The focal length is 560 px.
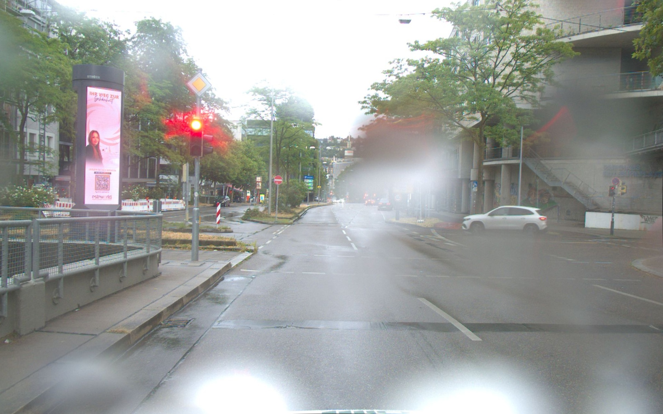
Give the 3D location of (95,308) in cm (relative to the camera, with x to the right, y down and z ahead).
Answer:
(-307, 127, 708)

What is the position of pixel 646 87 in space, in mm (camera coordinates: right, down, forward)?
(20457, -7310, 36849)

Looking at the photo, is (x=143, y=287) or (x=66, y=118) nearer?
(x=143, y=287)

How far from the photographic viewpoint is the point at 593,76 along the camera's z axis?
4189 centimetres

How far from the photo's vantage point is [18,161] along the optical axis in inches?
1563

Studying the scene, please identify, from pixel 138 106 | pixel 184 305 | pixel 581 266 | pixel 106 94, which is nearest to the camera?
pixel 184 305

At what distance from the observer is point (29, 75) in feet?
93.0

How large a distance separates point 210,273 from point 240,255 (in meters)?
4.62

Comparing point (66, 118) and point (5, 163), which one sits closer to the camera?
point (66, 118)

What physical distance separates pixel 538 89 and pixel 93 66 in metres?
29.8

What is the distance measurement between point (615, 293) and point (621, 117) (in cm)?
4137

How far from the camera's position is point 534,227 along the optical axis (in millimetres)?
28829

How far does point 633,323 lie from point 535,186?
39184 millimetres

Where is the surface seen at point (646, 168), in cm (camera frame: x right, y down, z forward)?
(2106, -228, 3794)

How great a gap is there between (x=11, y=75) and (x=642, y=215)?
1505 inches

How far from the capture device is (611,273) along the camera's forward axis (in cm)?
1319

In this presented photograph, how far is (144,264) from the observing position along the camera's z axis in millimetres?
9219

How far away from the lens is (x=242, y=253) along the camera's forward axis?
1582cm

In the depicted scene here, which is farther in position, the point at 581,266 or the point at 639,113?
the point at 639,113

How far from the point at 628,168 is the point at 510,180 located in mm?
9566

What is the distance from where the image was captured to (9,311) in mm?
5405

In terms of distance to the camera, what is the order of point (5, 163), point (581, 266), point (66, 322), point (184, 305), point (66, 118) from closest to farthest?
point (66, 322) → point (184, 305) → point (581, 266) → point (66, 118) → point (5, 163)

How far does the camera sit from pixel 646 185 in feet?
125
